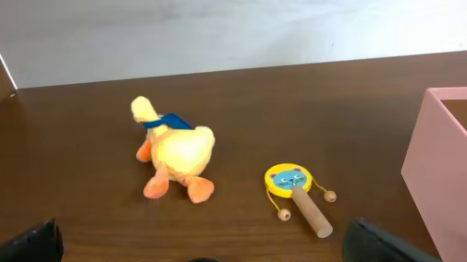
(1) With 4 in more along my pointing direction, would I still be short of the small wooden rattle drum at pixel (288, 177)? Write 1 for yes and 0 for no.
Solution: 1
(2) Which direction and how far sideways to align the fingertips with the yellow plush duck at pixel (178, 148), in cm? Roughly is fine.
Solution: Measured sideways from the fingers, the position of the yellow plush duck at pixel (178, 148) is 3 cm to the left.
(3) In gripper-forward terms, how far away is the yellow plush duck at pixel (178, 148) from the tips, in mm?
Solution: In the gripper's forward direction, the gap from the tips to the yellow plush duck at pixel (178, 148) measures 222 mm.
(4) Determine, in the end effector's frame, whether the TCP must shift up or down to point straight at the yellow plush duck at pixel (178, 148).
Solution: To aim directly at the yellow plush duck at pixel (178, 148), the end effector must shift, in its own frame, down.
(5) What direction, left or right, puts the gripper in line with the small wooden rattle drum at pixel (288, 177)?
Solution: Relative to my fingers, the small wooden rattle drum at pixel (288, 177) is on my right.
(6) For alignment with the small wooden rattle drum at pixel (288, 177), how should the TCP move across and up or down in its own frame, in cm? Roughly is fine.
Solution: To center the small wooden rattle drum at pixel (288, 177) on the tool axis, the gripper moves 9 cm to the right and 12 cm down.
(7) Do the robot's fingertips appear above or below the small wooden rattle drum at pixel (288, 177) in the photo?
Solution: In the photo, the robot's fingertips are below the small wooden rattle drum at pixel (288, 177).
